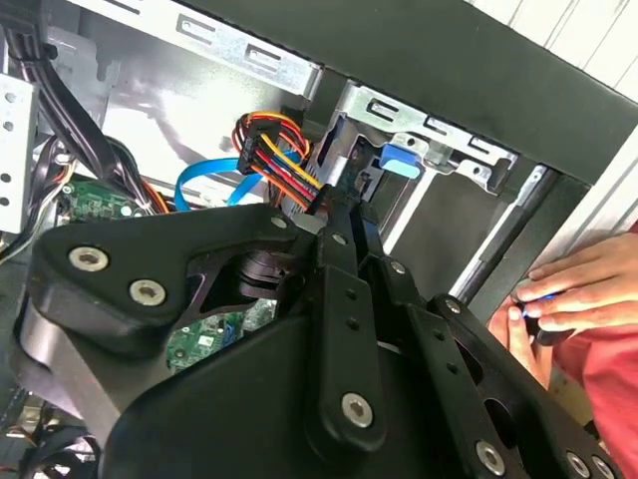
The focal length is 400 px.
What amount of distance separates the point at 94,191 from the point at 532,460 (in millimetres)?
318

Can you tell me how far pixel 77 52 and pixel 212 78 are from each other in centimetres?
9.2

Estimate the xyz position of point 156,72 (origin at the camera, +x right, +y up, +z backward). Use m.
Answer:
(-0.114, 0.117, -0.279)

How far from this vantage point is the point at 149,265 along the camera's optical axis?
7.5 cm

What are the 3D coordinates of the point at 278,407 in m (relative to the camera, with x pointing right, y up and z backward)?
(-0.006, -0.028, -0.065)

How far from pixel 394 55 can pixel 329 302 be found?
95 millimetres

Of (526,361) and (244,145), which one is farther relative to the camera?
(526,361)

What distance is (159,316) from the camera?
0.218ft

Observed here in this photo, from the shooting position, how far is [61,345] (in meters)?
0.066

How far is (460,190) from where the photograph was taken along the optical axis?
240 millimetres

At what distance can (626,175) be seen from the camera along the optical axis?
391 millimetres

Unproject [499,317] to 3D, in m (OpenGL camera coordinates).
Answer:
(0.203, -0.089, -0.436)

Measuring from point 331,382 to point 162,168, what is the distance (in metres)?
0.291

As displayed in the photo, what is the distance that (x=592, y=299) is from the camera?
0.379m

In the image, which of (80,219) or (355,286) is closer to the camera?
(355,286)

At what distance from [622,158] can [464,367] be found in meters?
0.409

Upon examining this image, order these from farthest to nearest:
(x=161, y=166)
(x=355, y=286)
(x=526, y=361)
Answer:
1. (x=526, y=361)
2. (x=161, y=166)
3. (x=355, y=286)

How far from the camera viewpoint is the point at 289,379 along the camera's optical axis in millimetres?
71

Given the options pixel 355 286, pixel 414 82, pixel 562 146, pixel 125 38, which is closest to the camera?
pixel 355 286

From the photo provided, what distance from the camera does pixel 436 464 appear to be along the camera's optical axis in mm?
67

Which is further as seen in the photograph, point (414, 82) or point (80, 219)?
point (80, 219)

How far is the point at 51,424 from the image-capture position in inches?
14.01

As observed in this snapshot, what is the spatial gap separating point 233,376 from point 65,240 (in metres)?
0.039
